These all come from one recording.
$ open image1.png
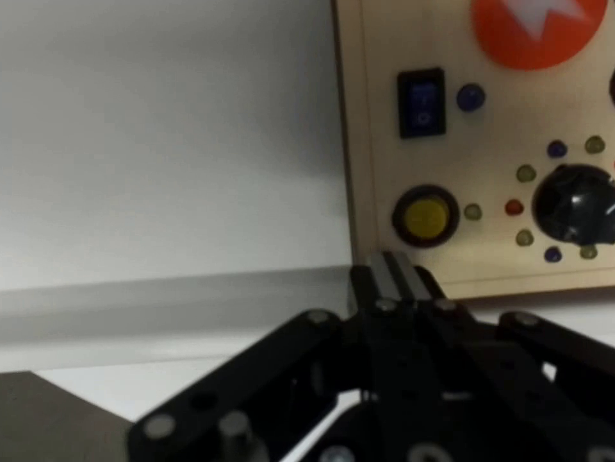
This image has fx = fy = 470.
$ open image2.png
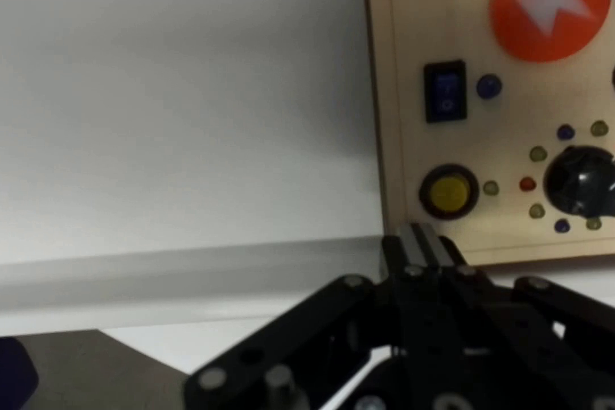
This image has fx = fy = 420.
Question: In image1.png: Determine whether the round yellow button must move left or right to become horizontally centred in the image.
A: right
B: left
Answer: B

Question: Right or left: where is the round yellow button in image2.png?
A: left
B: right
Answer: B

